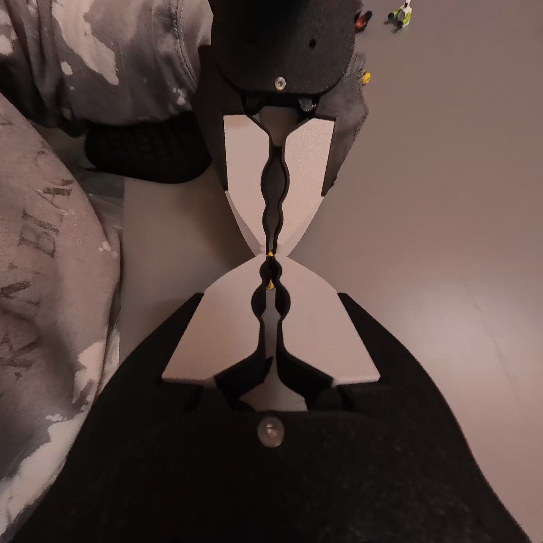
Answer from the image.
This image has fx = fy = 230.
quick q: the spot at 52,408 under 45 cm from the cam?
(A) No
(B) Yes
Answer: B
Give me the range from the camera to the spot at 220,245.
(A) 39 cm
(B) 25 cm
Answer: B
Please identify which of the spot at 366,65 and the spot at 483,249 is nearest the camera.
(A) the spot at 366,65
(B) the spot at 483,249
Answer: B
